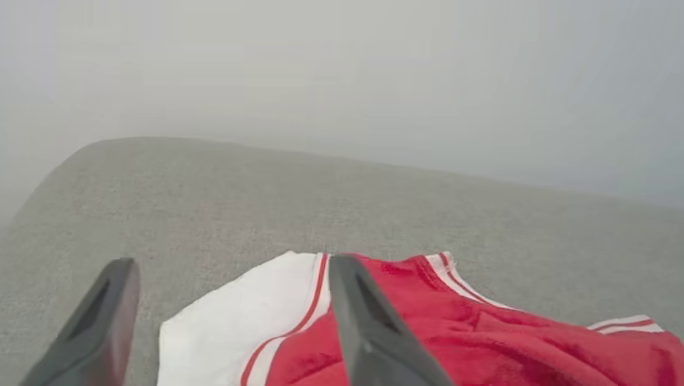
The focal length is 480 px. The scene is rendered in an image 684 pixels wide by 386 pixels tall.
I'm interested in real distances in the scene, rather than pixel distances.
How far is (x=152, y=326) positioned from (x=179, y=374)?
5.1 centimetres

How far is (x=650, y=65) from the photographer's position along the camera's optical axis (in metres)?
0.649

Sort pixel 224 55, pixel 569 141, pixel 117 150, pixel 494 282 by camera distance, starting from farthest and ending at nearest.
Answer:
pixel 569 141, pixel 224 55, pixel 117 150, pixel 494 282

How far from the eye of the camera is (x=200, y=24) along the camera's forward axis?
540mm

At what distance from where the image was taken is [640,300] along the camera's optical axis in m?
0.371

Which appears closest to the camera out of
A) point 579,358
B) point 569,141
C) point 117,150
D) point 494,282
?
point 579,358

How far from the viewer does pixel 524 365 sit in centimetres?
26.4

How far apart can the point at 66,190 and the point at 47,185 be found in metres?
0.025

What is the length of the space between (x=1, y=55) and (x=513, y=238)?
610mm

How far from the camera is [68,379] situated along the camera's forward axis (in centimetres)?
6.5

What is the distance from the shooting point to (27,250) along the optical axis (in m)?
0.339

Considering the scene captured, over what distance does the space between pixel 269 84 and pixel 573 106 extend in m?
0.389

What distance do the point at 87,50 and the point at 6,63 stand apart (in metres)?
0.115

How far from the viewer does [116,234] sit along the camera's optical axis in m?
0.359

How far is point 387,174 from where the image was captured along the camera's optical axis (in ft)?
1.504

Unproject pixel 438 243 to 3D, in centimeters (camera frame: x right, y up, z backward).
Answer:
(7.1, -3.8, -38.7)

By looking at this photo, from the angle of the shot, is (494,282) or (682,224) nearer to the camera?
(494,282)

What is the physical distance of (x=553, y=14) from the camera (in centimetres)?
59.4

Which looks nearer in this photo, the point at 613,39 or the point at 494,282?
the point at 494,282

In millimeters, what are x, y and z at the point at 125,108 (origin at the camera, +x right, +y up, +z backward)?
(-285, 113, -590)

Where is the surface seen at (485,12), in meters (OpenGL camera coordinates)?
(0.159, 0.206, -0.581)

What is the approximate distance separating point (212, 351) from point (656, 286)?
12.65 inches
